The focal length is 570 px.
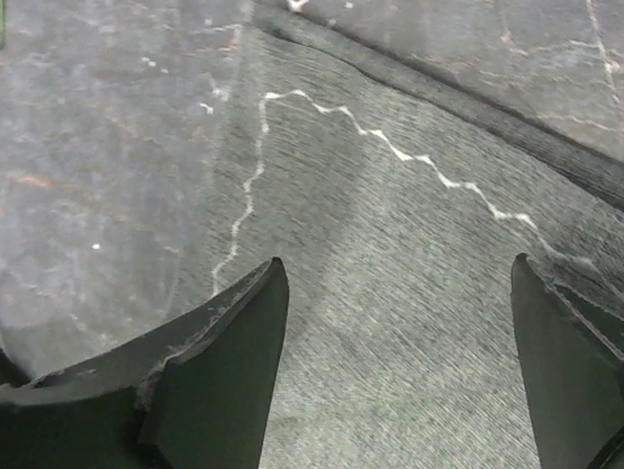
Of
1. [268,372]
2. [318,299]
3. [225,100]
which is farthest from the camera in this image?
[225,100]

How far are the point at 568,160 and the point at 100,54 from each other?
30.7 centimetres

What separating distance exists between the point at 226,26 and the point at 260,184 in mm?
81

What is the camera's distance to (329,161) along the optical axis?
0.230 meters

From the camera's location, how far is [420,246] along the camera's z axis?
0.666ft

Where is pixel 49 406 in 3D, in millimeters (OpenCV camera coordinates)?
(-23, 15, 56)

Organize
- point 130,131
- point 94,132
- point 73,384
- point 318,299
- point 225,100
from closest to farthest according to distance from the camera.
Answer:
point 73,384, point 318,299, point 225,100, point 130,131, point 94,132

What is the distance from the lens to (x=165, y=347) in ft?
0.306

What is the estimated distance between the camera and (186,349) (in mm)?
93

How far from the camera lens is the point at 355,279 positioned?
0.744 ft

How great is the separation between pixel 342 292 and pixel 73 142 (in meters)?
0.257

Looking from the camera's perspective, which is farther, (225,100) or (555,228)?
(225,100)

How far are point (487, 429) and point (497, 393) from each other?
14 mm

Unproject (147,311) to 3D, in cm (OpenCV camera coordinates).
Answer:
(-9.4, 4.4, 35.3)

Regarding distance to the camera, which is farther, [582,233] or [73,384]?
[582,233]

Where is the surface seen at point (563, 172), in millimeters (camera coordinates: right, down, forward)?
(76, -19, 160)

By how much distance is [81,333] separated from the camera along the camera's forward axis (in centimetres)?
42.0

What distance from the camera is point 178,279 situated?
32.4 cm

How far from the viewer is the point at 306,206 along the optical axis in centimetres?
24.2

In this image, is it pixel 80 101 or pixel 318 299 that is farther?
pixel 80 101

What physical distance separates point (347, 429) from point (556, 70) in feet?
0.539

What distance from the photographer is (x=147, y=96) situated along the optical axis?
33.3 cm

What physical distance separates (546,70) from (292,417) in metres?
0.185
